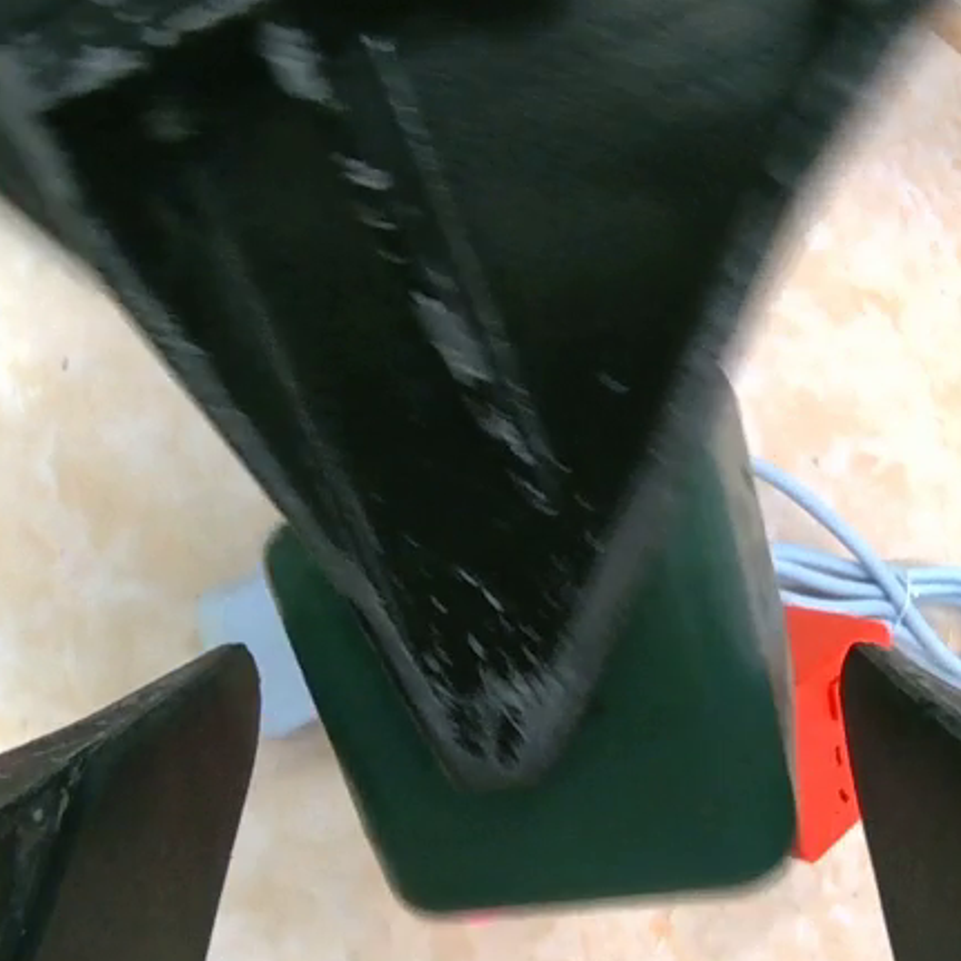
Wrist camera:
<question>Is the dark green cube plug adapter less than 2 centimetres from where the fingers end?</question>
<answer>no</answer>
